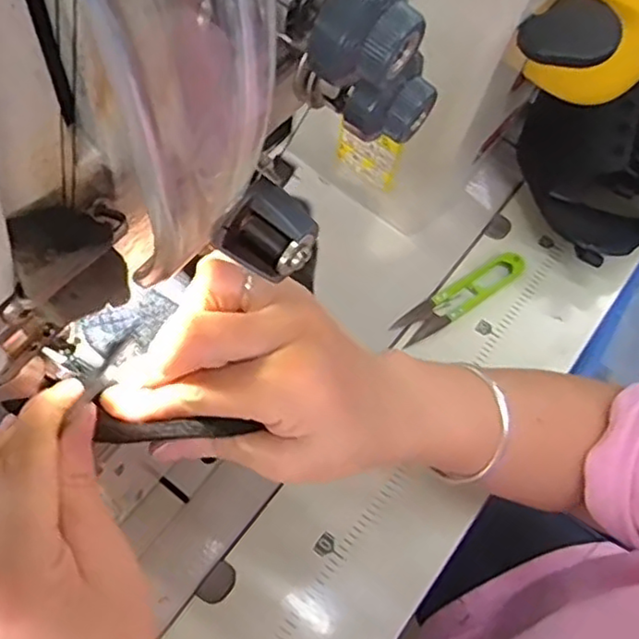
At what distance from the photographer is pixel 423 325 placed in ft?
1.639

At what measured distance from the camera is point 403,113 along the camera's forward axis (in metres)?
0.147

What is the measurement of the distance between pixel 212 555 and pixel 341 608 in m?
0.087

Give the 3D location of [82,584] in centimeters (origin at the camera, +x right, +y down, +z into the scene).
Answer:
(-7.3, 8.2, 20.6)

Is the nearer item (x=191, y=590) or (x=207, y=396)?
(x=207, y=396)

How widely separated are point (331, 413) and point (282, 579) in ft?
0.705

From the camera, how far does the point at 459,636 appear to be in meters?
0.570

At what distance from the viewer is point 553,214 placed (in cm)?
53.1

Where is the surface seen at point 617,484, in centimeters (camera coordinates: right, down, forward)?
(15.3, 8.4, 34.0)

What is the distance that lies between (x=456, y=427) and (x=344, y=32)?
0.750 ft

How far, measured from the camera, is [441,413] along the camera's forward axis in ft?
1.005

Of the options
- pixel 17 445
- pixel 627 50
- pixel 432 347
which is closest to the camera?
pixel 17 445

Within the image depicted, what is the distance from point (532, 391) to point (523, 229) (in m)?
0.218

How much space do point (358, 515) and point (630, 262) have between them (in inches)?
11.47

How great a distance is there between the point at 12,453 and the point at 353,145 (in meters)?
0.351

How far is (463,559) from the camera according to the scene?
645 millimetres

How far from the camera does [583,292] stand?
51.8 cm

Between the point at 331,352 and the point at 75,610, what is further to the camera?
the point at 331,352

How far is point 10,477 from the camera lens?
202 mm

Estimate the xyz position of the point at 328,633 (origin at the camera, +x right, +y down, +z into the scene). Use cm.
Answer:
(0.5, 19.1, 40.4)

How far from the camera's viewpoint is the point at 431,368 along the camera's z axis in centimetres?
32.6

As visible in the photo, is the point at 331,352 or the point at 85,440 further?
the point at 331,352

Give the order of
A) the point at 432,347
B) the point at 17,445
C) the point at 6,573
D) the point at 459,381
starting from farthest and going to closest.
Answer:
the point at 432,347 → the point at 459,381 → the point at 17,445 → the point at 6,573
